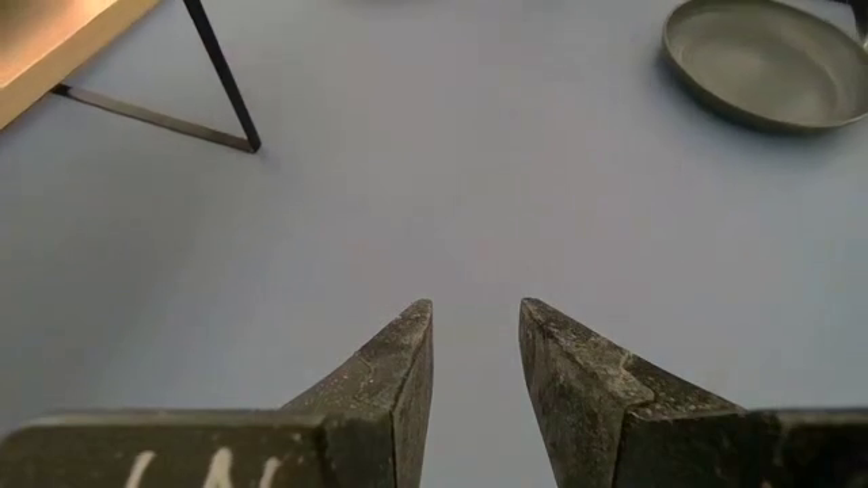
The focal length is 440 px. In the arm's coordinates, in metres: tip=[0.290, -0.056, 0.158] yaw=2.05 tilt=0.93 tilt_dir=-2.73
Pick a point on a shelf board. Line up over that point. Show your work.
Shelf board: pixel (56, 31)
Where the gripper would land: (431, 440)
Error right in the image ≈ -0.177 m
Error up in the image ≈ 0.141 m
Image right, in the arm's axes = (cos(yaw), sin(yaw)) = (cos(2.05), sin(2.05)) = (-0.461, 0.887)
Image up, in the arm's axes = (-sin(yaw), cos(yaw)) = (-0.887, -0.461)
Move = error right × image right + error up × image up = -0.177 × (-0.461, 0.887) + 0.141 × (-0.887, -0.461) = (-0.043, -0.222) m
New position = tip + move = (0.290, -0.056) + (-0.043, -0.222) = (0.247, -0.278) m
Length of the move = √((-0.043)² + (-0.222)²) = 0.226 m
Lined up before moving (within 0.02 m)? 0.226 ≥ 0.02, so no
